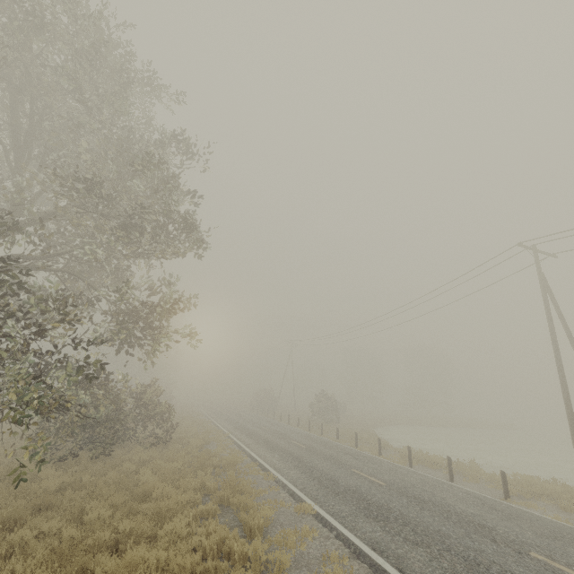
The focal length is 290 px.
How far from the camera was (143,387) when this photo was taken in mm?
17859

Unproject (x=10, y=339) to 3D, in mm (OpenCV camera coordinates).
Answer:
(-6104, 1158, 6332)

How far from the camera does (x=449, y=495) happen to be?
10.6 meters

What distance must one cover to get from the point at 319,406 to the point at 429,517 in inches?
1008

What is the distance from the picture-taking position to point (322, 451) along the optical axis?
1697cm

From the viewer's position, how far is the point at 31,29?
932 cm

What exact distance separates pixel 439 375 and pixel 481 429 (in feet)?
41.7

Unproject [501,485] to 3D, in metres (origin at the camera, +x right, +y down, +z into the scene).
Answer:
(9.00, 8.33, 12.03)

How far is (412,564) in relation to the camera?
6.21m

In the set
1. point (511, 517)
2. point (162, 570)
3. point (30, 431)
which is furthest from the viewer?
point (30, 431)

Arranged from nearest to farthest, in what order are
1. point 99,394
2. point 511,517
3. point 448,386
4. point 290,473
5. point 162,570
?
point 162,570 < point 511,517 < point 99,394 < point 290,473 < point 448,386

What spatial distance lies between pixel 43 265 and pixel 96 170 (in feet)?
14.4

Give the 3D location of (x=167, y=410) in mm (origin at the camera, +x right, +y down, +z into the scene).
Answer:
(-7073, 7285, 16953)

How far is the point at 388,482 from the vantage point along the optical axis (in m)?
11.6

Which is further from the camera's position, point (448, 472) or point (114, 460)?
point (448, 472)

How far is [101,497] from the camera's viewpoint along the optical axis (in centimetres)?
839

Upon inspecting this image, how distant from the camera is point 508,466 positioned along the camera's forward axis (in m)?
19.0

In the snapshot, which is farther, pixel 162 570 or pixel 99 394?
pixel 99 394

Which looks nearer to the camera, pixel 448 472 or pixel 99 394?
pixel 99 394

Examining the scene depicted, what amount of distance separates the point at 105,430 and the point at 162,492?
5.62 metres

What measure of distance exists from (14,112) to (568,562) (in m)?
22.6
